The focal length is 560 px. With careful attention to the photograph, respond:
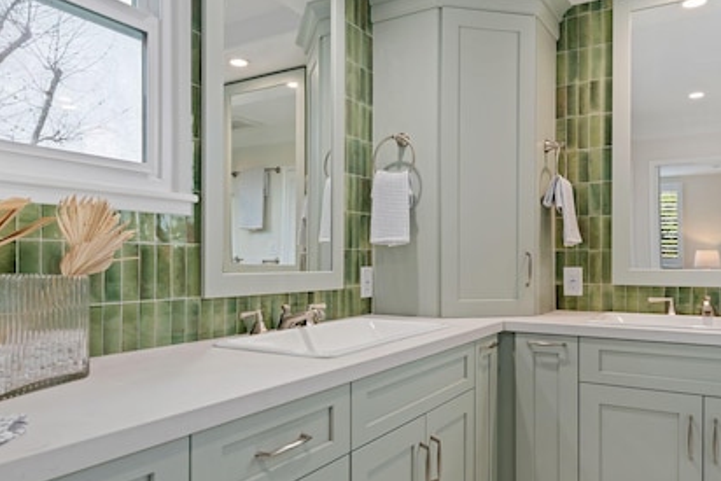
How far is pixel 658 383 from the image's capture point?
6.44ft

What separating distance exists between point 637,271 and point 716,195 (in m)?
0.46

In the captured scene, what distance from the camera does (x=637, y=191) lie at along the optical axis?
2.59 m

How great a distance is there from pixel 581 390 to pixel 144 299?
1568 millimetres

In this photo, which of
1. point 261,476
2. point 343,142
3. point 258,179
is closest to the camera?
point 261,476

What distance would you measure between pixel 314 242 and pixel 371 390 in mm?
912

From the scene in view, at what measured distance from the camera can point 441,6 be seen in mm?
2423

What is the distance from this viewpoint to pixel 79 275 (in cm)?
118

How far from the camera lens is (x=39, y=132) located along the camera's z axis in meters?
1.35

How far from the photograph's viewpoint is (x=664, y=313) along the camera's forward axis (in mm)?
2514

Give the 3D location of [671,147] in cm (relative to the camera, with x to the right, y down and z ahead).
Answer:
(139, -41, 254)

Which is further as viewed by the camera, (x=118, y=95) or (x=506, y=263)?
(x=506, y=263)

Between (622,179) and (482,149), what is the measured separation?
72 centimetres

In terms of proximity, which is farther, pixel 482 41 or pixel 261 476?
pixel 482 41

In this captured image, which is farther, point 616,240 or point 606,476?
point 616,240

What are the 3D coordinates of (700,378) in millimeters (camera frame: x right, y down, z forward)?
(1154, 470, 1902)

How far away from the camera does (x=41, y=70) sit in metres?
1.38

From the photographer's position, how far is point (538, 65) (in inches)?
99.2

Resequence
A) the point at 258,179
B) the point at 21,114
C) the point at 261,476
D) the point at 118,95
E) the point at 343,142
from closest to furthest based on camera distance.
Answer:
the point at 261,476 → the point at 21,114 → the point at 118,95 → the point at 258,179 → the point at 343,142

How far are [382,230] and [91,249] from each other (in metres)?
1.35

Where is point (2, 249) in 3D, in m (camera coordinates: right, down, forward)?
(-0.77, 0.02, 1.22)

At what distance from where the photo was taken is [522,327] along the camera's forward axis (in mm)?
2189

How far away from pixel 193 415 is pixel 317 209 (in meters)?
1.40
